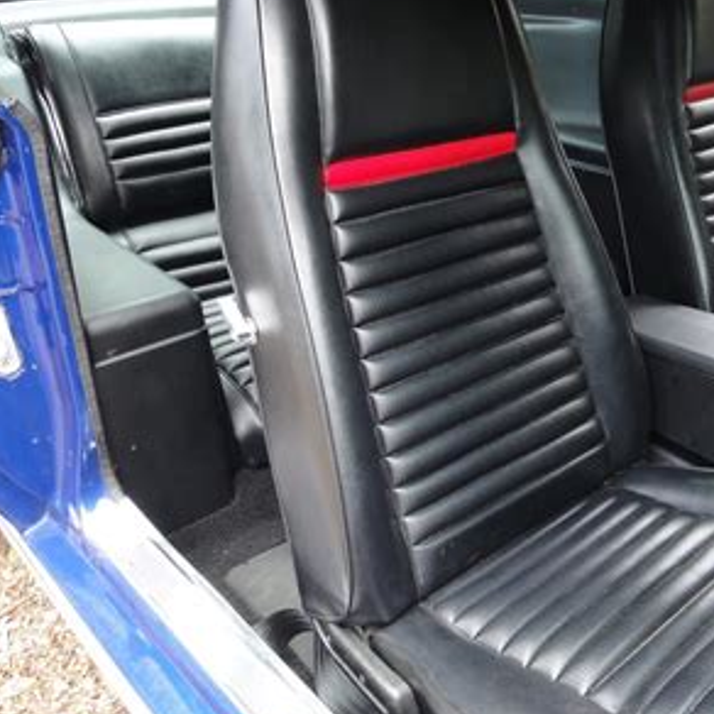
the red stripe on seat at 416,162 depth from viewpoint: 1.51 meters
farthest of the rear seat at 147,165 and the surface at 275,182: the rear seat at 147,165
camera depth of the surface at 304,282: 1.42 meters
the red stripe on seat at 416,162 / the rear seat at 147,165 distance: 0.95 meters
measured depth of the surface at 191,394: 1.84 meters
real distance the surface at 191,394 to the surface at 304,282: 0.49 meters
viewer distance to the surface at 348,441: 1.44 meters
